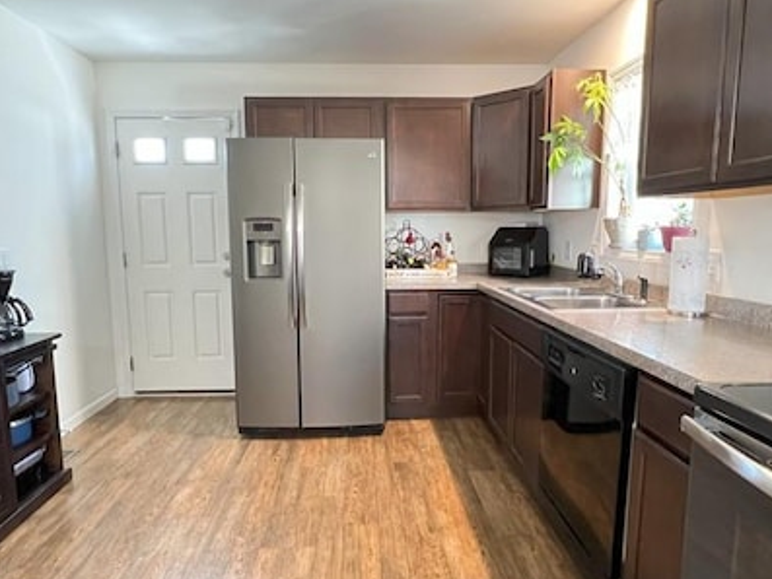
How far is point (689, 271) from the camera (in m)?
2.00
